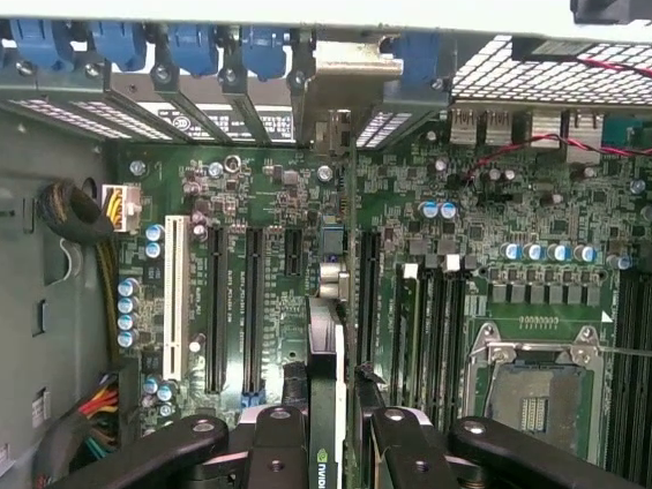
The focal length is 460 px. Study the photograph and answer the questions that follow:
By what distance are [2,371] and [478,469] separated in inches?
6.50

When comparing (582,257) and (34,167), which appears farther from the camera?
(582,257)

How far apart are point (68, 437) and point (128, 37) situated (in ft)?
0.540

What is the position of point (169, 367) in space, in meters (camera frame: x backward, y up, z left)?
(-0.232, -0.064, 0.081)

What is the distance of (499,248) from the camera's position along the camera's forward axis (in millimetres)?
251

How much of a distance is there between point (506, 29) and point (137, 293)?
21.4 centimetres

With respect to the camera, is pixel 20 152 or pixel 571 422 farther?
pixel 571 422

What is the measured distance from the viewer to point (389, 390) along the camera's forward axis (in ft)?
0.825

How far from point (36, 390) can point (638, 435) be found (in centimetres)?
30.9

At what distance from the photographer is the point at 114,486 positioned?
0.251 feet

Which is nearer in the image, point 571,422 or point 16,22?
point 16,22

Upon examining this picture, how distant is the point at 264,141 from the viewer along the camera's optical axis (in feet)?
0.757

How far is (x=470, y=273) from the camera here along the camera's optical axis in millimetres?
238

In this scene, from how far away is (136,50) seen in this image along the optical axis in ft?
0.396

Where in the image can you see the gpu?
[327, 348]

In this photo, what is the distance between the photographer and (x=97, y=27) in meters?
0.116

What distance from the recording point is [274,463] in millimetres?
84

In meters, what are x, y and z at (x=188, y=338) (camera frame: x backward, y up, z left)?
(-0.244, -0.051, 0.074)
